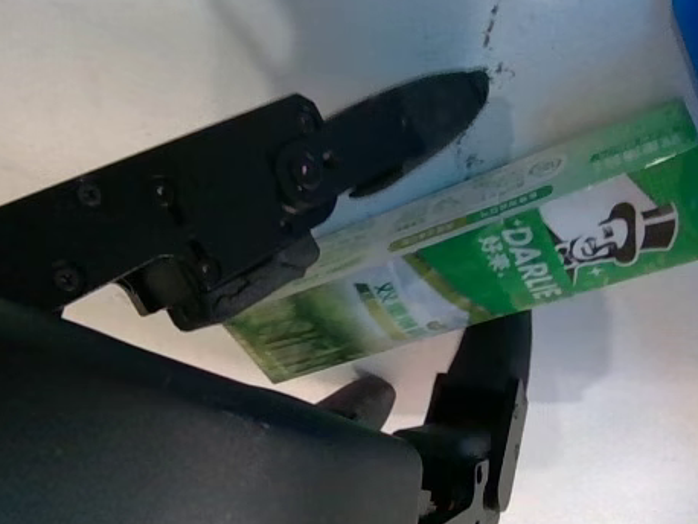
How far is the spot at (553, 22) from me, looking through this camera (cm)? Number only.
14.0
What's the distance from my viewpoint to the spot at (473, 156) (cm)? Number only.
16.3
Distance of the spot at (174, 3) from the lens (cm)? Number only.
15.7
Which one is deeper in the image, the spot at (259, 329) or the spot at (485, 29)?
spot at (259, 329)
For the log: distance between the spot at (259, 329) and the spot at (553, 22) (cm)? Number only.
11.2
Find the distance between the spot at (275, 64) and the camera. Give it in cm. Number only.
16.1
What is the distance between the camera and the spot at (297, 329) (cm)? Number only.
17.4
